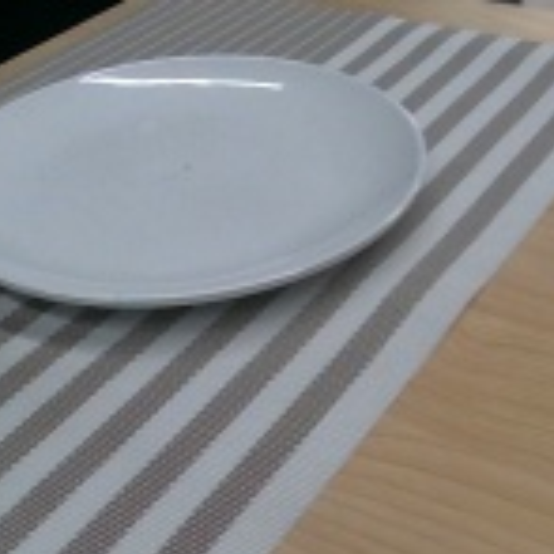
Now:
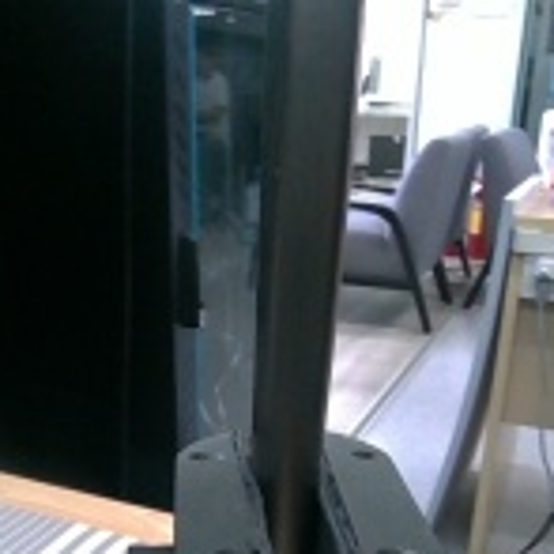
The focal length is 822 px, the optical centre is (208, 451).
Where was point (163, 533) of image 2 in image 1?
[520, 26]
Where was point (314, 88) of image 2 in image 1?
moved
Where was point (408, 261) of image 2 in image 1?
out of view
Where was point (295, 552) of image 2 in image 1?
moved
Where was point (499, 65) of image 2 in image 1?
out of view
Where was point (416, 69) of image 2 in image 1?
out of view
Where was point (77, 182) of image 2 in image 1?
out of view
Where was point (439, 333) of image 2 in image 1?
out of view
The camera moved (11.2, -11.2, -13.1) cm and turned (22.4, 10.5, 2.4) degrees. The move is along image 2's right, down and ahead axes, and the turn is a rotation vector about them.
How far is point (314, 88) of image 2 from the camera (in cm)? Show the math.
Match in image 1: it moved, so can't triangulate
Estimated depth ≈ 7.5 cm
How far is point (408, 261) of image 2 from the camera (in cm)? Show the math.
Match in image 1: out of view, so can't triangulate
Estimated depth ≈ 331.0 cm
